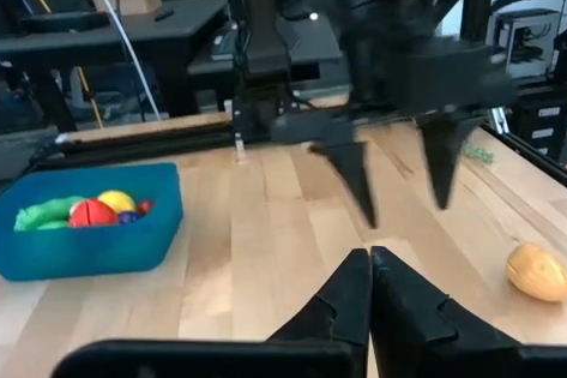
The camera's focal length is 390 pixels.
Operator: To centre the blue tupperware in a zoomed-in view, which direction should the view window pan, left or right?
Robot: Left.
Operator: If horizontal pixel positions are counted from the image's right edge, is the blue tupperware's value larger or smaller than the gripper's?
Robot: Larger.
